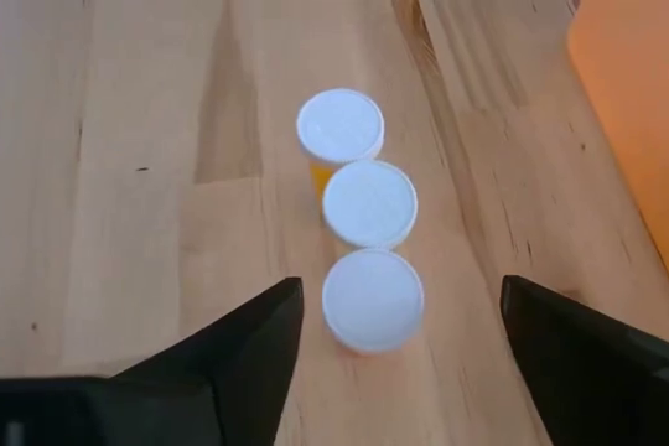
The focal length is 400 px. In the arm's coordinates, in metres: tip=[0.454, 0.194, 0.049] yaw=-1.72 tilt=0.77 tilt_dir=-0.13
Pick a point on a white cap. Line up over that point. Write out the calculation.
White cap: pixel (374, 296)
Spot straight below the gripper: (407, 292)
Error right in the picture ≈ -0.009 m
Error up in the picture ≈ -0.003 m
Picture right, in the arm's axes = (cos(yaw), sin(yaw)) = (cos(-1.72), sin(-1.72)) = (-0.149, -0.989)
Picture up, in the arm's axes = (-sin(yaw), cos(yaw)) = (0.989, -0.149)
Move = error right * picture right + error up * picture up = -0.009 * (-0.149, -0.989) + (-0.003) * (0.989, -0.149) = (-0.002, 0.009) m
Goal = tip + move = (0.454, 0.194) + (-0.002, 0.009) = (0.452, 0.203) m
Distance to move = sqrt((-0.002)^2 + 0.009^2) = 0.009 m
Lined up before moving (within 0.02 m)? 0.009 < 0.02, so yes
